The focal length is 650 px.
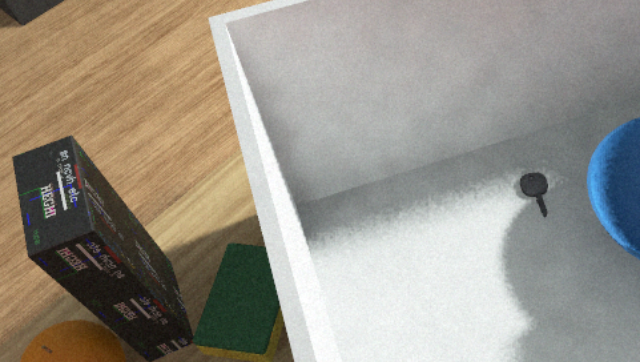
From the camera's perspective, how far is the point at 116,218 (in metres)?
0.485

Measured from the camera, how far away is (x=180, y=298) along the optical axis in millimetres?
577

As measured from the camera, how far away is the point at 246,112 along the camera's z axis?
396 millimetres

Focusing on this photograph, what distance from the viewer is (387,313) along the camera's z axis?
1.763 ft

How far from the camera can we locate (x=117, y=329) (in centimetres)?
50.4

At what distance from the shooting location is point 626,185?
0.556 metres

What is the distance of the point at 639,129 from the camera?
55.3 cm

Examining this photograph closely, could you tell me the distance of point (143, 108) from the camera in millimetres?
1634

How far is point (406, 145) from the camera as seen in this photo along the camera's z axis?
1.936 feet

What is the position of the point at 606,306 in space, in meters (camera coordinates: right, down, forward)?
(0.233, 0.102, 0.503)
